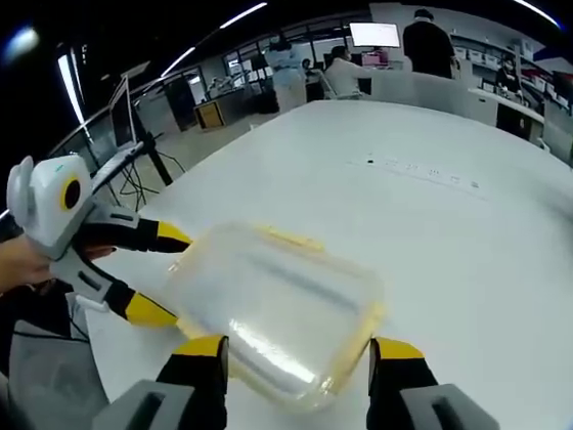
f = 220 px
the spot at pixel column 358, row 256 depth from viewpoint - 8.9 inches.
which farther the spot at pixel column 407, row 249 vs the spot at pixel column 363, row 57 - The spot at pixel column 363, row 57.
which nearer the spot at pixel column 229, row 108 vs the spot at pixel column 123, row 217 - The spot at pixel column 123, row 217.
Euclidean distance the spot at pixel column 358, row 256 to the spot at pixel column 123, row 217 - 10.2 inches.
